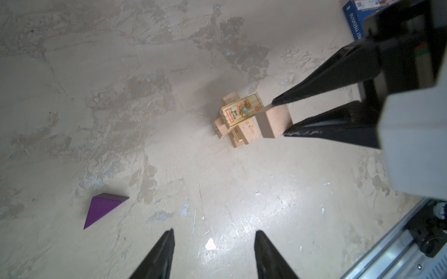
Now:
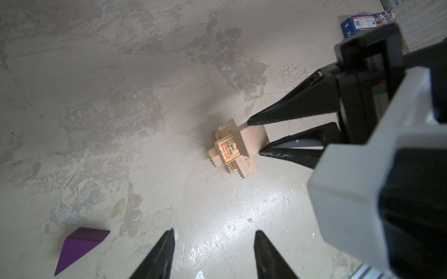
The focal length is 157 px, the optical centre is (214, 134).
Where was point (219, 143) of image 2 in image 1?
[223, 109]
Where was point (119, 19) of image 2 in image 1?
[135, 15]
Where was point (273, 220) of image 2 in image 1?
[280, 193]
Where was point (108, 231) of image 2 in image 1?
[127, 197]
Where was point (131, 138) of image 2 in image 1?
[146, 116]
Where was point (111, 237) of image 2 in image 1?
[130, 202]
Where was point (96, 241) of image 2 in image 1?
[116, 201]
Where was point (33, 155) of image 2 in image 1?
[65, 131]
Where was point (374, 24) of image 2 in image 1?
[377, 4]
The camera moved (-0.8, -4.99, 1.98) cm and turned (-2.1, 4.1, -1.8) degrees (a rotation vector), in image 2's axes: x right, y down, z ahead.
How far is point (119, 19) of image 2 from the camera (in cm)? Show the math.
In image 1: (135, 15)
Lens distortion: small, but non-square pixels can throw off triangulation
Estimated depth ≈ 26.9 cm
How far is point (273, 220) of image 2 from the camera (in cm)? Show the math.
In image 1: (280, 193)
Lens distortion: small, but non-square pixels can throw off triangulation
Estimated depth ≈ 28.9 cm
